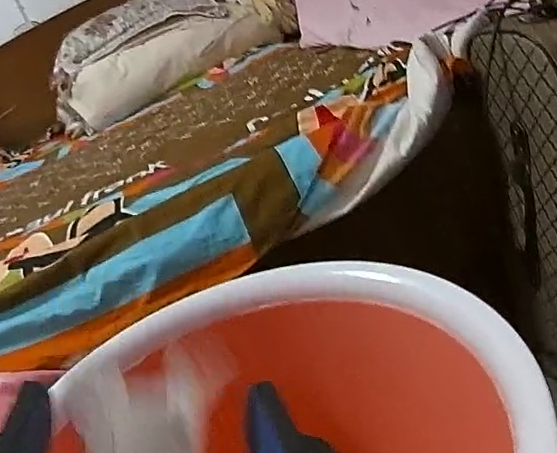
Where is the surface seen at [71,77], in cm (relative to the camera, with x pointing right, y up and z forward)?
(-77.8, 60.1, 180.7)

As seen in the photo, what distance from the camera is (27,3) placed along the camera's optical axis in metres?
2.134

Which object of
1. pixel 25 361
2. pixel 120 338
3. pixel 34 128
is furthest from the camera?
pixel 34 128

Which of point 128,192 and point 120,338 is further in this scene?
point 128,192

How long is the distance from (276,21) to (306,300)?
6.087ft

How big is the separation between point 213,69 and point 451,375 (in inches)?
71.01

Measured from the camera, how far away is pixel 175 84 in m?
1.842

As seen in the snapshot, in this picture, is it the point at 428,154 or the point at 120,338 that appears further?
the point at 428,154

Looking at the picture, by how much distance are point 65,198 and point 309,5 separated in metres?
1.012

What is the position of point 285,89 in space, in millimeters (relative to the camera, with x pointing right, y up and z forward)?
(26, 324, 1185)

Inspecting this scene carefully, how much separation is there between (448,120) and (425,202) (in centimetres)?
10.8

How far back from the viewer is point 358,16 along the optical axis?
4.539 ft

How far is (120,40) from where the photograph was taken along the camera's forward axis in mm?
1850

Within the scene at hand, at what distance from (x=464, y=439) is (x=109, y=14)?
2115 millimetres

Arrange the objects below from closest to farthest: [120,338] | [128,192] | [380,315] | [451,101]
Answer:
[380,315] < [120,338] < [451,101] < [128,192]

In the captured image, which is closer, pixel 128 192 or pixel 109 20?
pixel 128 192

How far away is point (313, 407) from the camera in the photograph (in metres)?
0.323

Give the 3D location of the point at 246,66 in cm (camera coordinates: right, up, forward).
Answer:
(-9.2, 55.2, 170.1)

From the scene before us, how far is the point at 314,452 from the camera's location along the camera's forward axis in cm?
9.2

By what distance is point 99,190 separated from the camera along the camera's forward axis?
1042 millimetres

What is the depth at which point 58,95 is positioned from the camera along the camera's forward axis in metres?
2.038

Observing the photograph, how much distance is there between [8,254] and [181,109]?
2.630 feet

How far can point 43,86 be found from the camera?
2.166 metres
